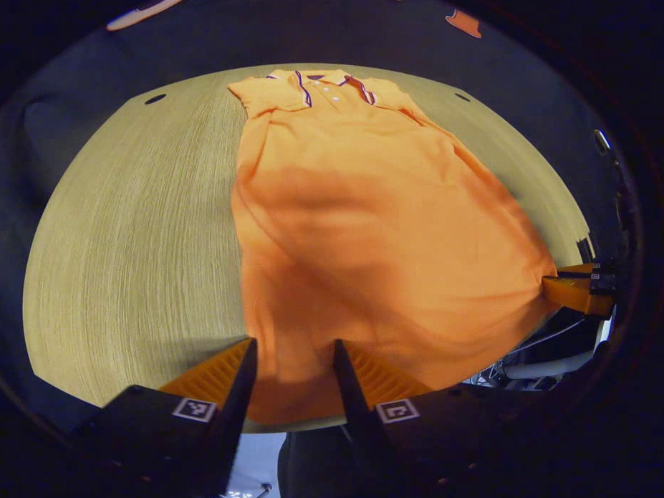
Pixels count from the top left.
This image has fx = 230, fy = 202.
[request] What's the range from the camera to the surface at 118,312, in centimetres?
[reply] Approximately 12.3 centimetres.
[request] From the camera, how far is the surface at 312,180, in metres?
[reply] Approximately 0.195 metres.
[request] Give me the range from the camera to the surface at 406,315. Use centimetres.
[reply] Approximately 15.0 centimetres.
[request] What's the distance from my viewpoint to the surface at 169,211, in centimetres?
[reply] Approximately 17.1 centimetres.
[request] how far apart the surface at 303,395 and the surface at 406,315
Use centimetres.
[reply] Approximately 9.3 centimetres.
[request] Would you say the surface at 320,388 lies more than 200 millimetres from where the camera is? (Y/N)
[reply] N.
